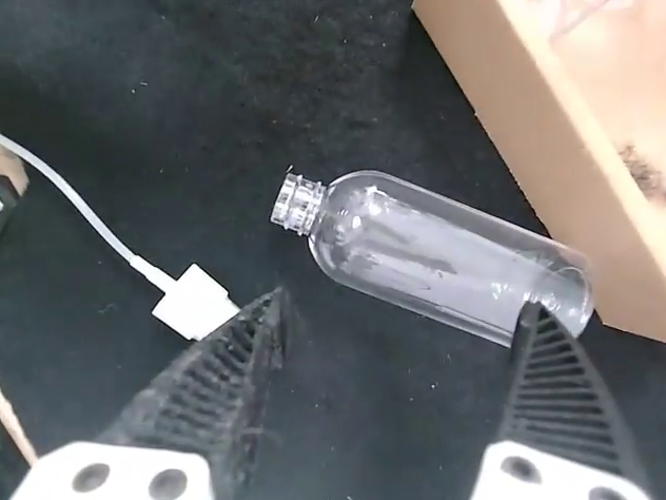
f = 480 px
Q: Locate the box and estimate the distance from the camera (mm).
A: <545, 135>, 160 millimetres
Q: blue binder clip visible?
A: no
